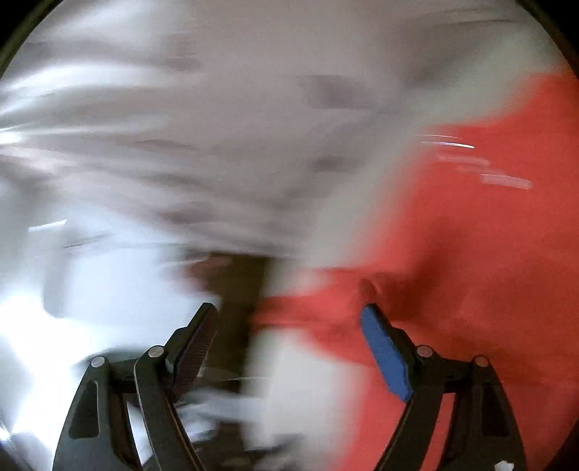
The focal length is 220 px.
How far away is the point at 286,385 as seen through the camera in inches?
14.40

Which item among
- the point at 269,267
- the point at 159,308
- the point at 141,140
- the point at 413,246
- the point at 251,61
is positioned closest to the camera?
the point at 413,246

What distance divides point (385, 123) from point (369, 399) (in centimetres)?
35.3

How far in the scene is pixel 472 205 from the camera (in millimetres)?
121

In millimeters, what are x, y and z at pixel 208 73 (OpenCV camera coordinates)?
(-121, -256, 244)

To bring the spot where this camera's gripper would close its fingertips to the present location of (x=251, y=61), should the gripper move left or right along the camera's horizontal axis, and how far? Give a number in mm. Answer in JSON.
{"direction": "left", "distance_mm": 53}

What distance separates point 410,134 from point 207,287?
1132 mm

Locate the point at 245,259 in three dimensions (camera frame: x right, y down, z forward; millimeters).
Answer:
(-222, 69, 1109)

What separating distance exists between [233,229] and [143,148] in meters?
0.498

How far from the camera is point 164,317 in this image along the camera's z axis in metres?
1.328

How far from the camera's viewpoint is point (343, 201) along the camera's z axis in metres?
0.414

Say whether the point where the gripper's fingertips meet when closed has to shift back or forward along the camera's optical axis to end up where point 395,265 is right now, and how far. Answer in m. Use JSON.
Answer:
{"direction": "forward", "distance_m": 0.077}

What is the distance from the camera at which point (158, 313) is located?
4.334 ft

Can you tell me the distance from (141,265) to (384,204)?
1.579 m

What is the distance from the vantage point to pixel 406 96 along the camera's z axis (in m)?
0.217

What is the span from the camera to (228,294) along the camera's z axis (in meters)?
1.104

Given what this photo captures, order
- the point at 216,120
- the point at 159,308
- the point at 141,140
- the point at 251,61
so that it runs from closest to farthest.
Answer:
the point at 251,61, the point at 216,120, the point at 141,140, the point at 159,308

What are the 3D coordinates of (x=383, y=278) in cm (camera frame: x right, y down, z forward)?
(9.8, 3.4, 22.0)

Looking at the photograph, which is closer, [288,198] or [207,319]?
[207,319]

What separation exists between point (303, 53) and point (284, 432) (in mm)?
563

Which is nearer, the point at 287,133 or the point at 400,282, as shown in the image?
the point at 400,282

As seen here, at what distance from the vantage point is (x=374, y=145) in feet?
1.083

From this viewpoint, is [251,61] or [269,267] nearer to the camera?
[251,61]

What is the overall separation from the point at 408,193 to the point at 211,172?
45.2cm

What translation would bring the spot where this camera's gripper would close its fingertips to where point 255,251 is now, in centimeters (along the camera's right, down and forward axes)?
(-17.4, -0.8, 97.2)

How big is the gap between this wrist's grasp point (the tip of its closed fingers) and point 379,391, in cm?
12.0

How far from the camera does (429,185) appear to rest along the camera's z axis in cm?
18.1
